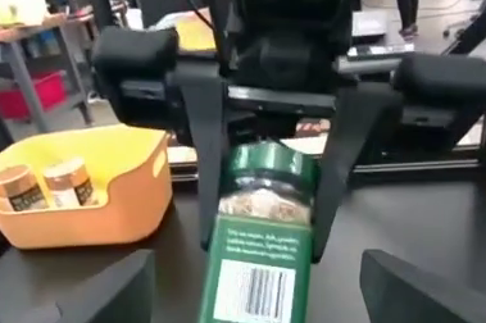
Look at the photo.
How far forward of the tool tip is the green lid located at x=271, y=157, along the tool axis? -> 8.1 centimeters.
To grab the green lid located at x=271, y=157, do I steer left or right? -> Right.
